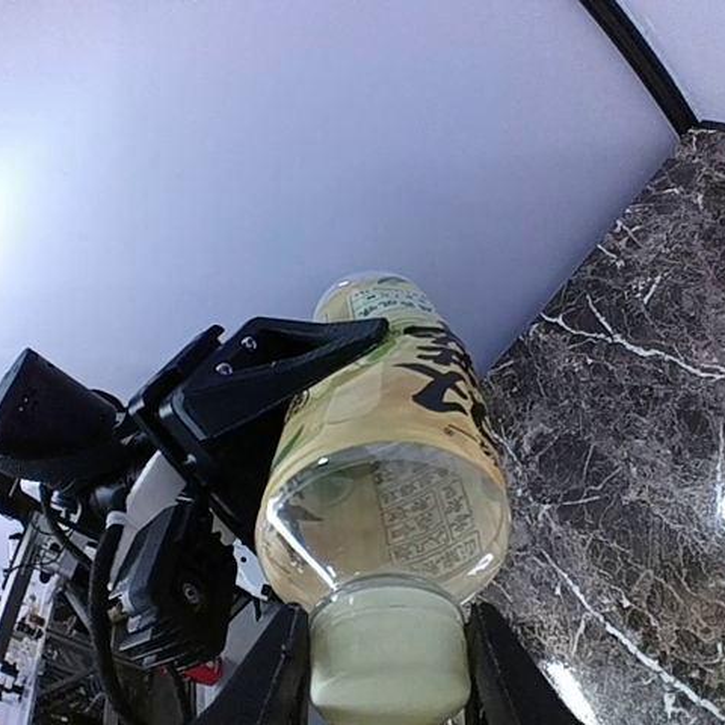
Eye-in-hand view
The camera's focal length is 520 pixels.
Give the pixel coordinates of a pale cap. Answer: 387,656
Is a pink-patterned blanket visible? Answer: no
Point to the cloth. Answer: no cloth in view
